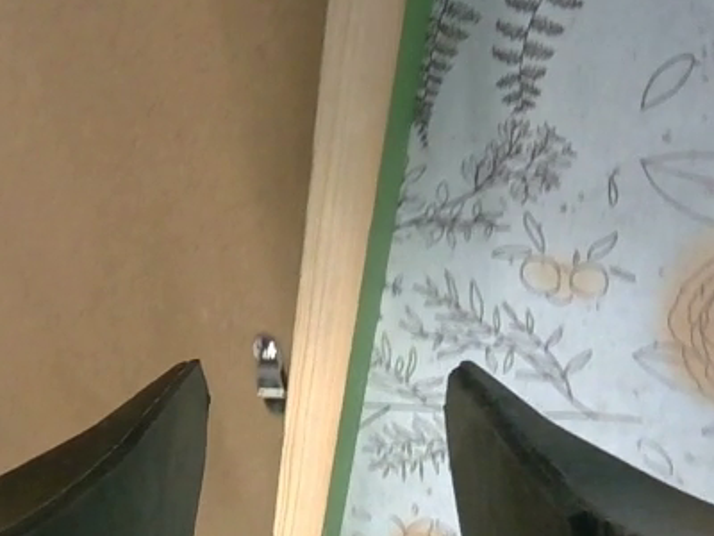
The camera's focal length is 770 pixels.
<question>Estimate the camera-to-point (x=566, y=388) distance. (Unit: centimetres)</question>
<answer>About 18.8 cm.</answer>
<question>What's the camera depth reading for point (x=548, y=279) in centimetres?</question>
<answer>About 17.7 cm.</answer>
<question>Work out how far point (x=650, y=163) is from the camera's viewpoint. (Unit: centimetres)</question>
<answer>About 15.8 cm.</answer>
